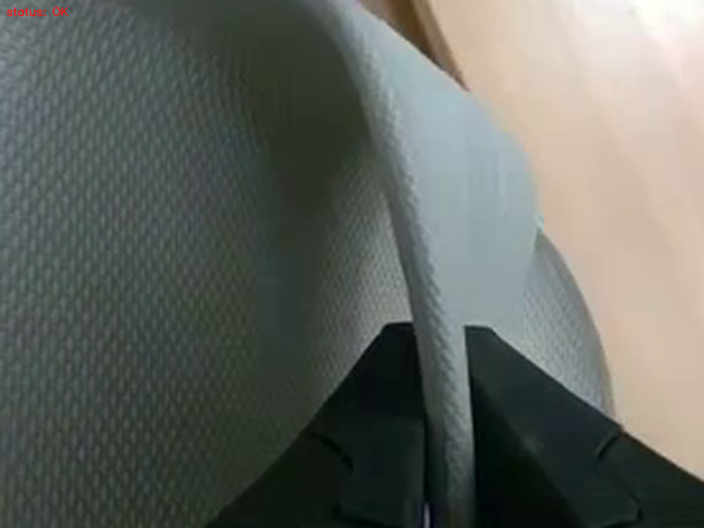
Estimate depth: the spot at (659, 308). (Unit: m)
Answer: About 0.360 m.
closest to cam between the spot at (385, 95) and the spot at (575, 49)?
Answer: The spot at (385, 95).
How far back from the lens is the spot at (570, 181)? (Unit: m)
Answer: About 0.369 m.
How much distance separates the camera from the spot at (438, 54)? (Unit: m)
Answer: About 0.383 m.
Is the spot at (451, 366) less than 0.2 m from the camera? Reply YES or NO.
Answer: YES.
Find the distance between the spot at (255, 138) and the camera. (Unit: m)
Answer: About 0.151 m.
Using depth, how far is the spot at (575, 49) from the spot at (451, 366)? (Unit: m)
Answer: About 0.353 m.
